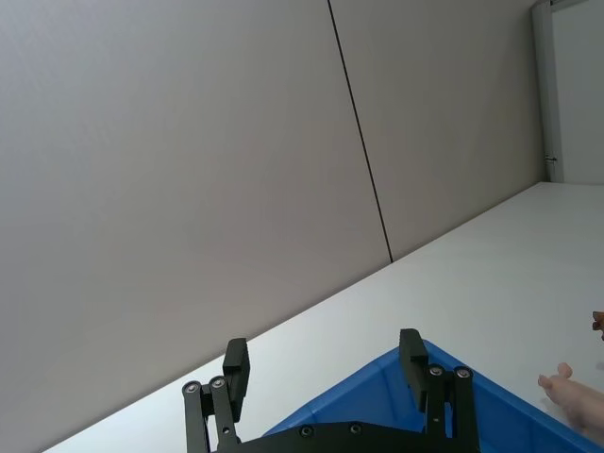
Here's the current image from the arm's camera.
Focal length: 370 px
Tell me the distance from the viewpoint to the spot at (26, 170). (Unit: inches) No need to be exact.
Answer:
16 inches
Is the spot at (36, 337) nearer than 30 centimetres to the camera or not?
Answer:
no
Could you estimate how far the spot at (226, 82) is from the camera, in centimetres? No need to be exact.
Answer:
49 centimetres
